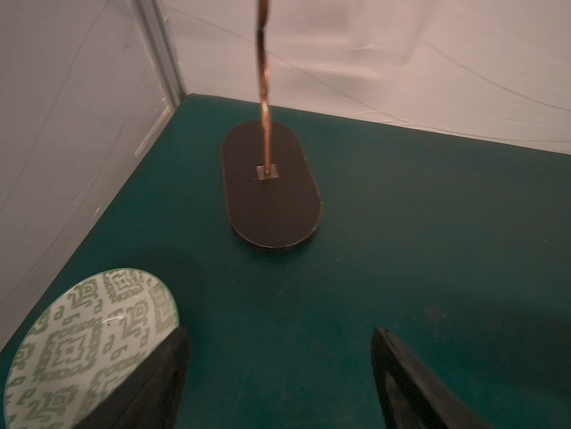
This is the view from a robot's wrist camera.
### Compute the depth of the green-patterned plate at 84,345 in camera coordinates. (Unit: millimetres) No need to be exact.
about 207 millimeters

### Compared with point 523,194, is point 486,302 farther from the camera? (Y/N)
N

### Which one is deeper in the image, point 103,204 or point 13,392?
point 103,204

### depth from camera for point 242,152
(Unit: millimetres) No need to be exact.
about 333 millimeters

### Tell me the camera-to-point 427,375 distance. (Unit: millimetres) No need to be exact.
about 71 millimeters

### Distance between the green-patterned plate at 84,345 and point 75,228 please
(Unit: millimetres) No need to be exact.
about 174 millimeters

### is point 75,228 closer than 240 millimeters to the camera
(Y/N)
N

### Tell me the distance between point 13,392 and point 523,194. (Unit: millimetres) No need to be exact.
about 558 millimeters

